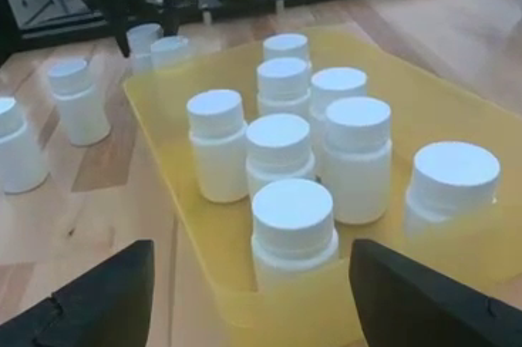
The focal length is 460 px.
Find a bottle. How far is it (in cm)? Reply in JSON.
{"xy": [357, 115], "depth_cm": 25.6}
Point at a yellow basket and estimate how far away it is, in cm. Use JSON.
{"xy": [290, 323], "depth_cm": 19.4}
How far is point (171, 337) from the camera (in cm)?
24.4
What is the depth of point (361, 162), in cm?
25.9
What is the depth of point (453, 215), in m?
0.204
